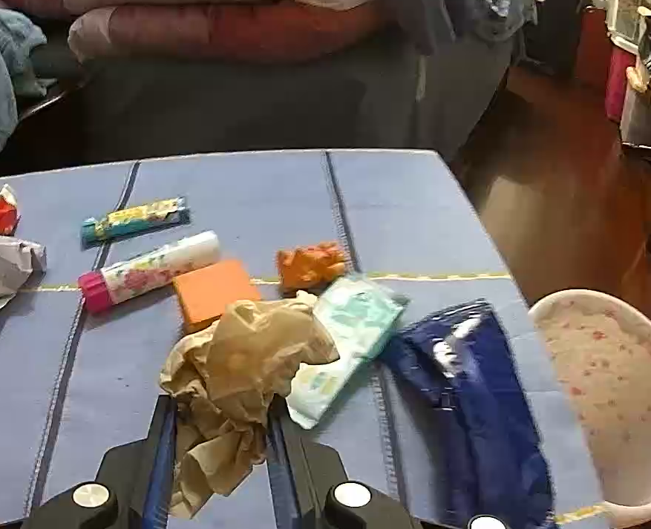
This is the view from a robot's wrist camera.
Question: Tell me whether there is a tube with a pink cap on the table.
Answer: Yes, a tube with a pink cap is lying on the table.

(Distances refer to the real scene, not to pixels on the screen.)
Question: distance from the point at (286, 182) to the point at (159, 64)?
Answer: ~42.8 centimetres

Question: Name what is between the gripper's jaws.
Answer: Crumpled brown paper

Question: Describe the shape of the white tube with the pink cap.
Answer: It is a long, narrow cylinder.

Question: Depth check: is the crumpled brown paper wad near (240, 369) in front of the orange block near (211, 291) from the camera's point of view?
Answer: Yes

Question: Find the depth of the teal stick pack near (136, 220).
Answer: ~29.8 centimetres

